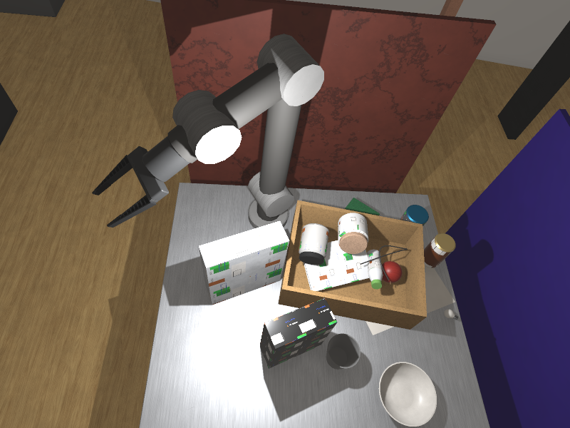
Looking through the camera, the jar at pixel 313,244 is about 1.10 meters away.
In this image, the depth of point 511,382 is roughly 1.24 meters.
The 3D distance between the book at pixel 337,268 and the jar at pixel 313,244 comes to 0.13 meters.
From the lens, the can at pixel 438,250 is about 1.17 meters away.
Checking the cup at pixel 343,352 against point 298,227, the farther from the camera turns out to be point 298,227.
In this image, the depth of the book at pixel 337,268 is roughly 1.17 meters.
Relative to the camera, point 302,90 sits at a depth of 0.80 meters.
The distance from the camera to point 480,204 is 1.45 meters.
